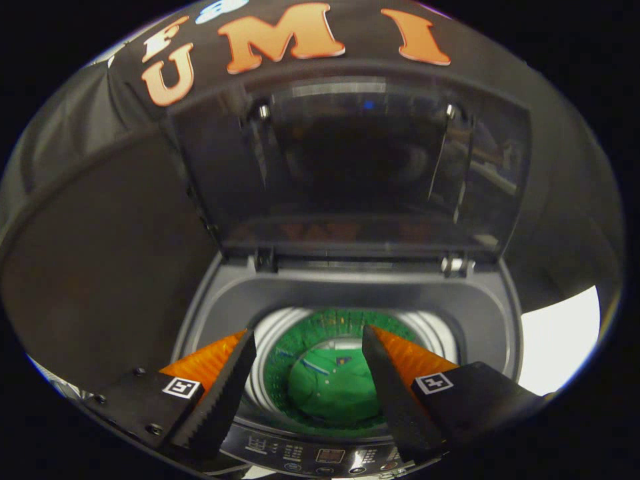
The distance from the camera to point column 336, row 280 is 231 mm.
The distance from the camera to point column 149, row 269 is 226 mm.
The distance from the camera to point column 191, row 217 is 302 mm.
